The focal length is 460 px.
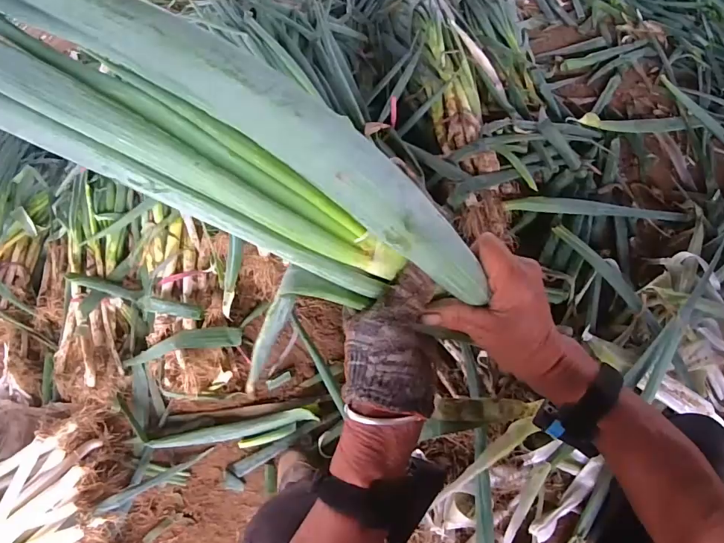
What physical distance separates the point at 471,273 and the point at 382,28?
1.052 meters

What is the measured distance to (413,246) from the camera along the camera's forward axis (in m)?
0.280

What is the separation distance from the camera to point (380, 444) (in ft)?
0.958

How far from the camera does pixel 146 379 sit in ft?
2.901

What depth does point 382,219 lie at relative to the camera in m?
0.268

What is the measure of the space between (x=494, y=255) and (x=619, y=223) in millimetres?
721

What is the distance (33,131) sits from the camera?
21.0 cm

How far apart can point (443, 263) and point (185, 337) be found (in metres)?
0.642

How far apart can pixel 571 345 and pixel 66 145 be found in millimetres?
369

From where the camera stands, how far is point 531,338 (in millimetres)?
317

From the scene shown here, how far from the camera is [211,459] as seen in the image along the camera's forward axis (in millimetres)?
794

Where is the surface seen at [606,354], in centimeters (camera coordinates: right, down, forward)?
(42.5, 12.8, 68.9)

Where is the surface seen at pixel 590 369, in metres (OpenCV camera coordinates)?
(0.179, 0.069, 0.314)

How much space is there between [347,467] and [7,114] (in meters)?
0.316

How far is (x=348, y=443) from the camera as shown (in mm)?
300

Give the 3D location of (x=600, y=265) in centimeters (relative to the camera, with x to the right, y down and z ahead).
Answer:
(45.1, -1.6, 77.2)

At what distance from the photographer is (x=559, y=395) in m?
0.324
